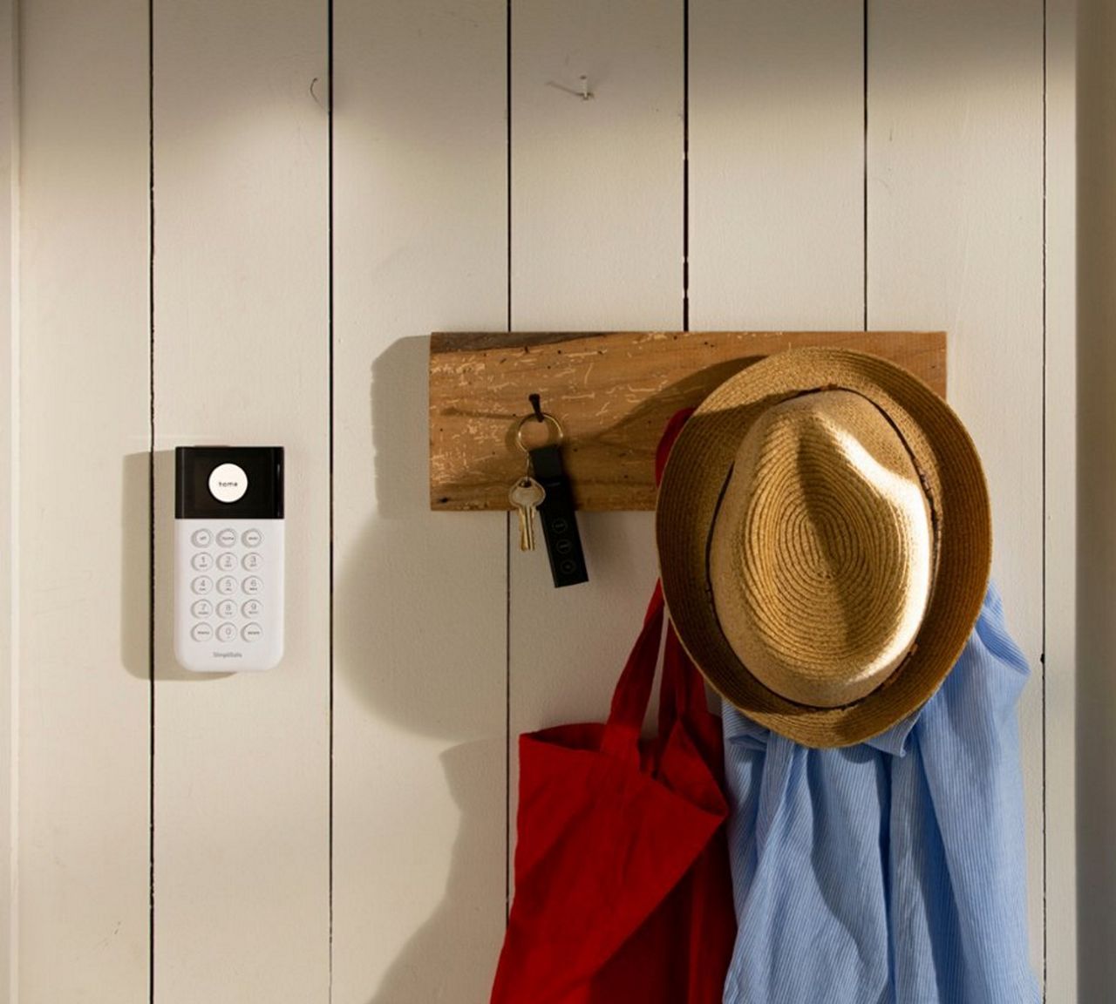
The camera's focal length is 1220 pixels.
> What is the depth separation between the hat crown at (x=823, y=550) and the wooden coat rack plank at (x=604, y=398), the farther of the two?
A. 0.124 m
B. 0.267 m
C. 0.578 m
A
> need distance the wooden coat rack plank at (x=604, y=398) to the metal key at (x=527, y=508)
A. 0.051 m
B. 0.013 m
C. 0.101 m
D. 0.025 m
C
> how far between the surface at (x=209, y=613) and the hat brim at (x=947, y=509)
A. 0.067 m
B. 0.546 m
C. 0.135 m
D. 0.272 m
B
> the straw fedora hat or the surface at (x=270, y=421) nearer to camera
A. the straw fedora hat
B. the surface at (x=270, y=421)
A
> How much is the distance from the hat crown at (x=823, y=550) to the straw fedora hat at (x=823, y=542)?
0.005 m
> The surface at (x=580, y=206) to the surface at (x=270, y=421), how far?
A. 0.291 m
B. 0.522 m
A
